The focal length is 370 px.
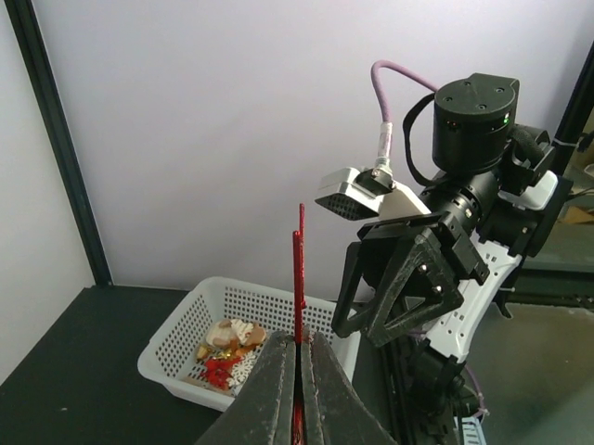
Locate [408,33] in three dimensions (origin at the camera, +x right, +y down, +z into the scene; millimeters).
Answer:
(196, -341, 645)

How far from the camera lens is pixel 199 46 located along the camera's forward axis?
675 mm

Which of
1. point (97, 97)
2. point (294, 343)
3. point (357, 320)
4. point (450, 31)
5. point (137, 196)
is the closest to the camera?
point (294, 343)

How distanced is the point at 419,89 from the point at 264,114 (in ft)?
1.00

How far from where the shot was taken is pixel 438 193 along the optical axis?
31.3 cm

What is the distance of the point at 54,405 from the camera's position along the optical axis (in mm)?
641

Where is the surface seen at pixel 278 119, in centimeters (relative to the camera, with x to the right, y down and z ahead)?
(-4.0, -21.4, 73.6)

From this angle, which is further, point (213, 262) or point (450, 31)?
point (213, 262)

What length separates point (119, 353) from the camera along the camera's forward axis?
742 millimetres

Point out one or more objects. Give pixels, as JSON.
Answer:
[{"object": "star", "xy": [298, 278]}]

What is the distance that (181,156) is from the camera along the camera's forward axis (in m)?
0.79

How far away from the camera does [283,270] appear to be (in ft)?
3.03

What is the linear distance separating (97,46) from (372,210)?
26.86 inches

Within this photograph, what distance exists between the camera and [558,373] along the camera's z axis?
2.415 feet

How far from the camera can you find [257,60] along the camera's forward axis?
0.68 meters

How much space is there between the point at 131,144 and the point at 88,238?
10.84 inches

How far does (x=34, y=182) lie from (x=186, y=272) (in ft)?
1.27

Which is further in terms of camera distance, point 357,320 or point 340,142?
point 340,142
